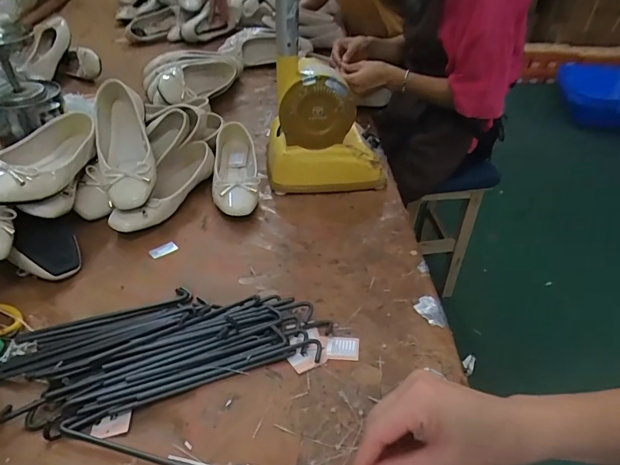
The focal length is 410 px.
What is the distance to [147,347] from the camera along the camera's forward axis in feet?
1.563

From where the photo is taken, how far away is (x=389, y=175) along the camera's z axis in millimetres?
802

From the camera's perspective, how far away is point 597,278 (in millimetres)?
1767

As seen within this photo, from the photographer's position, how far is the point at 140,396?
43.5cm

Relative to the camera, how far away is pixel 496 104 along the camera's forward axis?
0.872 m

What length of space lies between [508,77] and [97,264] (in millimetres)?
861

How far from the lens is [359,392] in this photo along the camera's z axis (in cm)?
45.3

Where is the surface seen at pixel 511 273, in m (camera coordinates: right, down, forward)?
(0.857, 0.176, 1.756)

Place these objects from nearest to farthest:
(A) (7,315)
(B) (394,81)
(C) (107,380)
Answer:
(C) (107,380) < (A) (7,315) < (B) (394,81)

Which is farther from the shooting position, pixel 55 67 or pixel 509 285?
pixel 509 285

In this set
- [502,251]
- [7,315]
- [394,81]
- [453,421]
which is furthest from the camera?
[502,251]

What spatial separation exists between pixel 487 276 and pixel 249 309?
1474 millimetres

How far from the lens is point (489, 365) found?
1820 mm

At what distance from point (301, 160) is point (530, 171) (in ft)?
4.601

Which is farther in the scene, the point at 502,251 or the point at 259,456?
the point at 502,251

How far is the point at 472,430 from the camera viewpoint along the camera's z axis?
0.934 ft

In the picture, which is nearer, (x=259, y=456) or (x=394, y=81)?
(x=259, y=456)

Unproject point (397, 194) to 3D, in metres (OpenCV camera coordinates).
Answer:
(0.162, -0.070, 0.767)

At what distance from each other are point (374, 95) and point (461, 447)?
82.5 cm

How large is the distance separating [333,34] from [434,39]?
317mm

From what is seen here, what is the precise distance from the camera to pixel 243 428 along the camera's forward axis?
1.386ft

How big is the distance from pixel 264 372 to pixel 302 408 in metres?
0.061

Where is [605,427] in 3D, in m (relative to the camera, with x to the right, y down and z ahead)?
(0.215, 0.142, 0.301)
